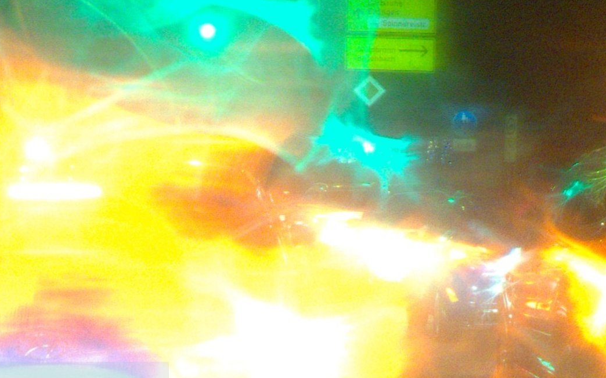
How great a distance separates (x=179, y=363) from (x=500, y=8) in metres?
44.8

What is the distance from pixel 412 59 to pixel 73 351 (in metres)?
44.6

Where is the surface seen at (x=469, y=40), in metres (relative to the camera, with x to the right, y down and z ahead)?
(4.16, -3.70, 49.92)

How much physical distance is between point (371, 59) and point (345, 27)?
1.03 meters

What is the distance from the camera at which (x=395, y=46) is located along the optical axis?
4990 cm

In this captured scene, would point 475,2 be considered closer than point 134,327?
No

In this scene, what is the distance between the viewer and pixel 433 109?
164 feet

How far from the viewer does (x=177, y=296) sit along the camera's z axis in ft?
18.4

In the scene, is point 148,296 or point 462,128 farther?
point 462,128

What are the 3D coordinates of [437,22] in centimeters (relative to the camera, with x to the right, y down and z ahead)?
(338, -414, 4997)

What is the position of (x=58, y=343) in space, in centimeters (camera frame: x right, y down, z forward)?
(-70, 44, 563)

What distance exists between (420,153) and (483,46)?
308 cm

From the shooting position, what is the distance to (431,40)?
1968 inches

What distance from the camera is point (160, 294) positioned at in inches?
221

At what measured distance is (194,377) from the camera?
563cm

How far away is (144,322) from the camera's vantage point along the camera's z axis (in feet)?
18.4

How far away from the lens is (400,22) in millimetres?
49889

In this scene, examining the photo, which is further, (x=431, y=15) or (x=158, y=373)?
(x=431, y=15)

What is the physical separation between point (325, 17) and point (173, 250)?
44.5 metres

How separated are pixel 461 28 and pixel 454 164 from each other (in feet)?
17.0

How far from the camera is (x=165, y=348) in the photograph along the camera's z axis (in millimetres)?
5626
